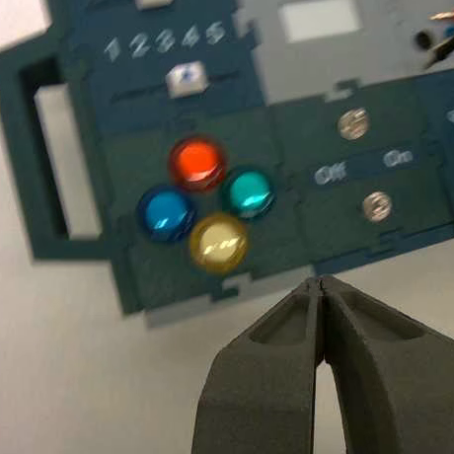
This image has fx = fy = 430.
> The yellow button seen at column 218, row 234 less wide than 5cm? Yes or no?
yes
> The blue button seen at column 166, row 207 less wide than 5cm? Yes or no?
yes
> The red button seen at column 195, row 163 less wide than 5cm? Yes or no?
yes
> From where this photo was taken, how far away is the red button seen at column 195, row 163?
roughly 24cm
> How far does the yellow button seen at column 218, row 234 lie from the point of view of this shot?
roughly 24cm
